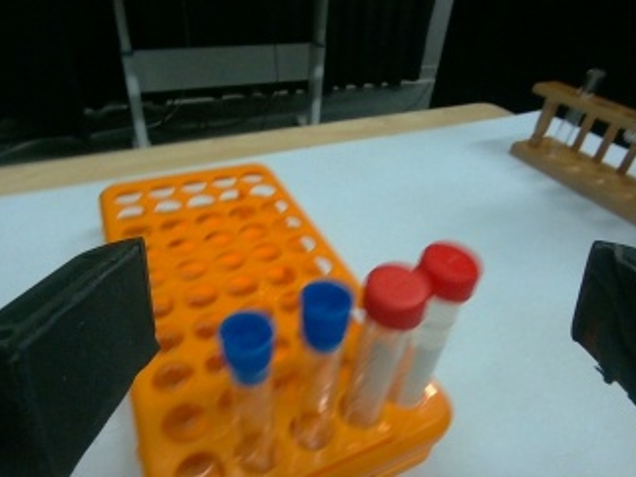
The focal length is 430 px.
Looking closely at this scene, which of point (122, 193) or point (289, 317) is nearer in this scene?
point (289, 317)

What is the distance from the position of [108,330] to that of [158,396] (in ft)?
0.397

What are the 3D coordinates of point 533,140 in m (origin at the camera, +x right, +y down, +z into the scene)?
(0.252, -0.115, 0.499)

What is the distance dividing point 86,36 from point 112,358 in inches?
82.32

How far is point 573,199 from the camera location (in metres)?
0.442

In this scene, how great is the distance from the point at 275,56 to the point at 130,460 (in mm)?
1824

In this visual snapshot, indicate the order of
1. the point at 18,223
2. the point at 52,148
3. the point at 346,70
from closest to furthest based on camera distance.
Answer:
the point at 18,223
the point at 52,148
the point at 346,70

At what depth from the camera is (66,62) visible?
1.385 m

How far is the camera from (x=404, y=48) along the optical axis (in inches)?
100.51

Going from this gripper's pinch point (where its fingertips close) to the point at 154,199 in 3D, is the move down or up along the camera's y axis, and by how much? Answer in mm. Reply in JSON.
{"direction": "up", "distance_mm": 33}

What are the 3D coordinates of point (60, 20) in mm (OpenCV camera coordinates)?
(-787, -666, 1310)

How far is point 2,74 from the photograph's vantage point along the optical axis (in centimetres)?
150.9

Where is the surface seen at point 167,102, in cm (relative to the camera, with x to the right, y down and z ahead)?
(-72.7, -66.0, 208.6)

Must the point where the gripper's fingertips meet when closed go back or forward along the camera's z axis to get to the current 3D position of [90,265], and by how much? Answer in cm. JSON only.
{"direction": "back", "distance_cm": 3.9}

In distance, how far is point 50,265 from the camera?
0.302 meters

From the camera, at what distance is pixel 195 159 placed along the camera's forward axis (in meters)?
0.480

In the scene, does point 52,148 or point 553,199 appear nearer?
point 553,199

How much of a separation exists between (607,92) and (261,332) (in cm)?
123.4

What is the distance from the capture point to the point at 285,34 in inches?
78.69

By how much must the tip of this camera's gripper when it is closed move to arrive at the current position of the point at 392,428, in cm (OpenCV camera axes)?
(1.9, 7.0, 6.1)

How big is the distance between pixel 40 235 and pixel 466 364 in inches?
12.57

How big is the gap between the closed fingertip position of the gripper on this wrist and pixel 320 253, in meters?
0.150

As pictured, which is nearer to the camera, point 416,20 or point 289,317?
point 289,317

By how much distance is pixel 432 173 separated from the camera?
461 mm

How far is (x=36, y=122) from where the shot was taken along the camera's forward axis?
62.67 inches

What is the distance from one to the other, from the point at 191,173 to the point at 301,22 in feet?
6.387

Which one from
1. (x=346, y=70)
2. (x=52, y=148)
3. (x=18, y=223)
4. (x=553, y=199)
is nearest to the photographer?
(x=18, y=223)
